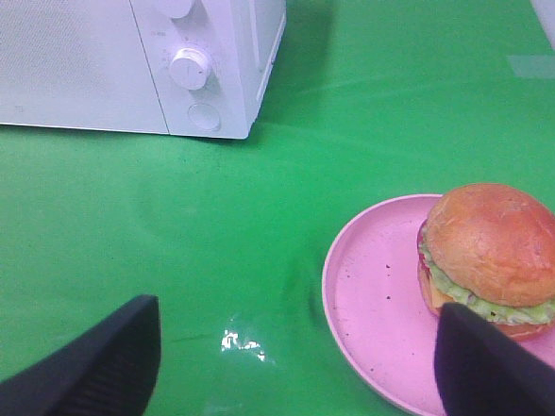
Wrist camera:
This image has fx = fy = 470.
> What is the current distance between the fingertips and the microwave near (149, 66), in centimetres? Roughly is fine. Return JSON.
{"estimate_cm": 42}
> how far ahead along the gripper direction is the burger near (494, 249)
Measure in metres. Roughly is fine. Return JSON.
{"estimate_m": 0.20}
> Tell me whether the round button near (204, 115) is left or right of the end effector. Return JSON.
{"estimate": "left"}
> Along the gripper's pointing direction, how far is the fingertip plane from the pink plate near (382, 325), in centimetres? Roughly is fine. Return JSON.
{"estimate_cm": 24}
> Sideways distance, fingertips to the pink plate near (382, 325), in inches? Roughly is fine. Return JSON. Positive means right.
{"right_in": 3}
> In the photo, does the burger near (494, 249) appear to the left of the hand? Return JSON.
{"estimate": false}
